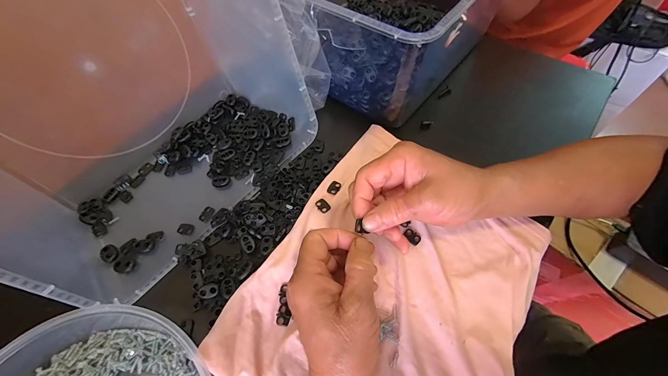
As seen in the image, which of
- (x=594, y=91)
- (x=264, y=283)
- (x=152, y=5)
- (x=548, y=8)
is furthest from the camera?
(x=548, y=8)

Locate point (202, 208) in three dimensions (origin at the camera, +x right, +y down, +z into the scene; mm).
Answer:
(-151, 23, 332)

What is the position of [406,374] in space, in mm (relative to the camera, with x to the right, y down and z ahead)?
(60, 155, 239)

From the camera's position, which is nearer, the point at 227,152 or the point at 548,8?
the point at 227,152

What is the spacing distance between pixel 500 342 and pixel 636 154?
0.215 m

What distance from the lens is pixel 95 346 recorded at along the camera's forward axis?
26.3 cm

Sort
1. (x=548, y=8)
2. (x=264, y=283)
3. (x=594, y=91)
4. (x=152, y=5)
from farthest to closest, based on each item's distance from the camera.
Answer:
1. (x=548, y=8)
2. (x=594, y=91)
3. (x=152, y=5)
4. (x=264, y=283)

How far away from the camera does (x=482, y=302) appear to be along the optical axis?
0.881 ft

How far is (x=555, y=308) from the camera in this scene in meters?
0.663

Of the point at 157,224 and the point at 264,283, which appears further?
the point at 157,224

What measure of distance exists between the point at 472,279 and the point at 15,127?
0.466m

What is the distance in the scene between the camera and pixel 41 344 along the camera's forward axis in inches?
9.76

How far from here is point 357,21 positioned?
0.259 meters

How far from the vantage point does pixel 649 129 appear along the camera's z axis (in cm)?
156.4

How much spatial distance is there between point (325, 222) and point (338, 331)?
0.465 ft

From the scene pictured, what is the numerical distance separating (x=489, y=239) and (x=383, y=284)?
0.123 m

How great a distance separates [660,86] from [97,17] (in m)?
2.197

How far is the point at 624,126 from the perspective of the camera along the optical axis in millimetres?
1597

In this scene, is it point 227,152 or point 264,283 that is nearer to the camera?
point 264,283

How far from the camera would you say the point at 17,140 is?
28.3cm

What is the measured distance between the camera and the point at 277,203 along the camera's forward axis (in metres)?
0.329

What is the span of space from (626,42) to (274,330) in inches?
49.79

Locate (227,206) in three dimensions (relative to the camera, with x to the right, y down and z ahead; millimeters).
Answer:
(-122, 21, 332)
